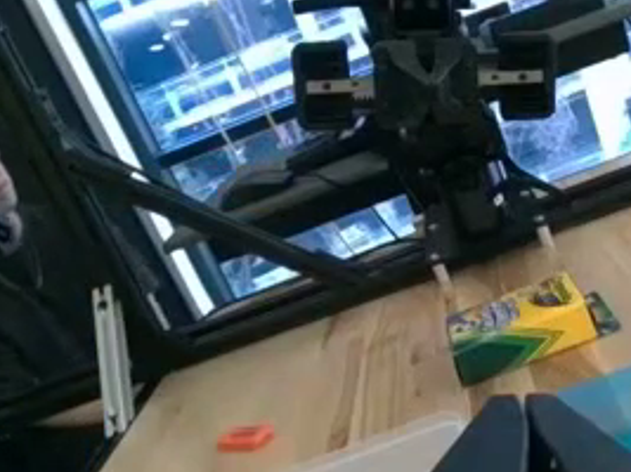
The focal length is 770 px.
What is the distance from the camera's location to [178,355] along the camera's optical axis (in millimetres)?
827

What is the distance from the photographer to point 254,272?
0.965 meters

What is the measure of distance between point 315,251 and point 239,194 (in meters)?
0.490

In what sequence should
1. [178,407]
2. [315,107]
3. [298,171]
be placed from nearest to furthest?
1. [315,107]
2. [178,407]
3. [298,171]

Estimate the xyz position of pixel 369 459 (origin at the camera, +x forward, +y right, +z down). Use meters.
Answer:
(0.421, 0.030, 0.124)

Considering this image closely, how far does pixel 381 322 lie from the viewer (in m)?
0.710

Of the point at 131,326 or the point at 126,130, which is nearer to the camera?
the point at 131,326

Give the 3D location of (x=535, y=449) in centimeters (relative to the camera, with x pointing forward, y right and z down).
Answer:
(8.3, 2.5, 2.4)

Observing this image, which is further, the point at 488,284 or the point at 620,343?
the point at 488,284

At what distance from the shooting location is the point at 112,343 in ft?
2.507

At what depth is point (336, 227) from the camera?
1.203 meters

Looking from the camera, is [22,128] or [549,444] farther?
[22,128]

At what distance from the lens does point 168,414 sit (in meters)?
0.720

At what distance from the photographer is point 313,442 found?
544 millimetres

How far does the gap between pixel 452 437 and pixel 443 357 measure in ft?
0.573

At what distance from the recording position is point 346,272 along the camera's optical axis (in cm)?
79.2

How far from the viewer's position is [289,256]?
0.786 metres

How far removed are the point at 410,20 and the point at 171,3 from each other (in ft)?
10.101

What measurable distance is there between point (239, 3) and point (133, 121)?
691 mm

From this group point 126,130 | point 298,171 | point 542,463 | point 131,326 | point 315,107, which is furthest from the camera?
point 126,130

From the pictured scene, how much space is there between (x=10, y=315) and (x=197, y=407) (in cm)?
31.8

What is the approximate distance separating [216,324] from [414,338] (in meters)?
0.285

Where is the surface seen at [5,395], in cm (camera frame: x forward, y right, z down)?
(87.6, -32.3, 17.2)
